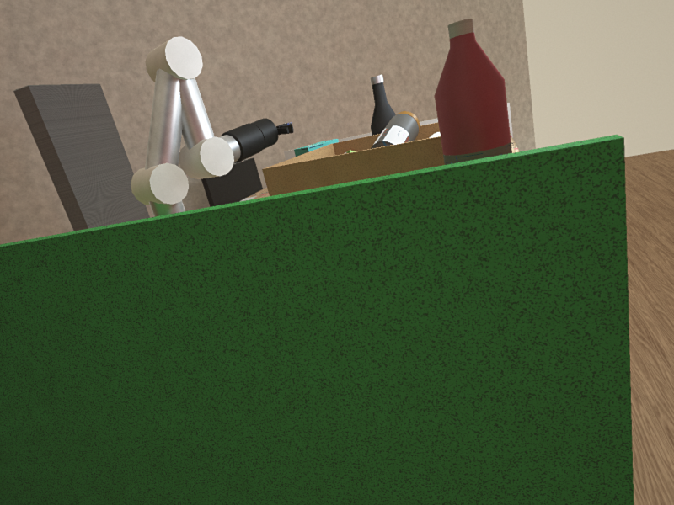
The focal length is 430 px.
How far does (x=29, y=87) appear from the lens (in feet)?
5.424

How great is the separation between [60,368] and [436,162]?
64.1 centimetres

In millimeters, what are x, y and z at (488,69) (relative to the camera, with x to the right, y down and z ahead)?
(184, -223, 529)

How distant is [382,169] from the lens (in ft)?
2.434

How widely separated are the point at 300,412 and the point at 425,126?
701 millimetres

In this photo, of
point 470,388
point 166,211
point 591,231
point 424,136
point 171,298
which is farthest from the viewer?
point 424,136

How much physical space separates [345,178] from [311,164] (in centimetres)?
7.3

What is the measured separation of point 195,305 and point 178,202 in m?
0.395

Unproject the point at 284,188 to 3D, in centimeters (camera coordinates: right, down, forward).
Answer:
(-10.3, -12.6, 84.9)

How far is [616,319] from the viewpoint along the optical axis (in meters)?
0.368

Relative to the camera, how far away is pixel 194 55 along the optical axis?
2.786 feet

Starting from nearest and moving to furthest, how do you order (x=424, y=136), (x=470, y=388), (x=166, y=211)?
(x=470, y=388) → (x=166, y=211) → (x=424, y=136)

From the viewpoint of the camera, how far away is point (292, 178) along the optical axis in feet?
2.727

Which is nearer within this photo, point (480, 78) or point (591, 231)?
point (591, 231)

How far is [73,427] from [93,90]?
1733mm

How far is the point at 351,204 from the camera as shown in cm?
40.1

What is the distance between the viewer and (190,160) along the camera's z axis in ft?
2.838

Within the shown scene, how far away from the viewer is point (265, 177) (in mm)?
859

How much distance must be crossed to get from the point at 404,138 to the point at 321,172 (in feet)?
0.598

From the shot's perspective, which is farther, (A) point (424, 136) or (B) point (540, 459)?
(A) point (424, 136)

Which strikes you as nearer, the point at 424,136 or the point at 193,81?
the point at 193,81

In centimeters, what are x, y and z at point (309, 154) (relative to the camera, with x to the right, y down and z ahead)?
(-6.3, -22.5, 99.8)

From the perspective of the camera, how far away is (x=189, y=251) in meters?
0.477
